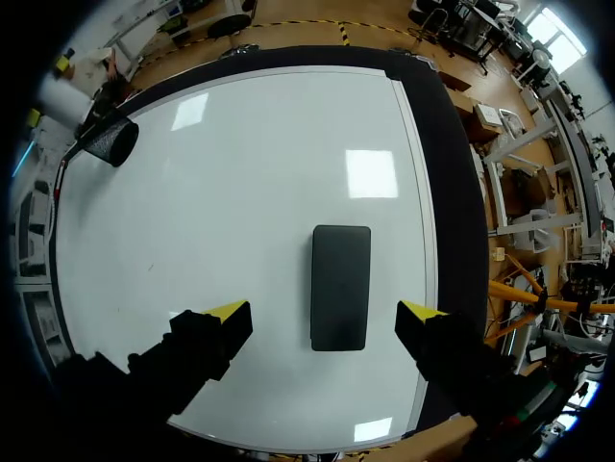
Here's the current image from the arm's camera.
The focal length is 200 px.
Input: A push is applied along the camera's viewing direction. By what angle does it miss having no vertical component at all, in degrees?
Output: 84
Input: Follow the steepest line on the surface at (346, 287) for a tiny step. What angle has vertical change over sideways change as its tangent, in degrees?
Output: 2
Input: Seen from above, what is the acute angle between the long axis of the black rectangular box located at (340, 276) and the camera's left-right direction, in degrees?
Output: 88
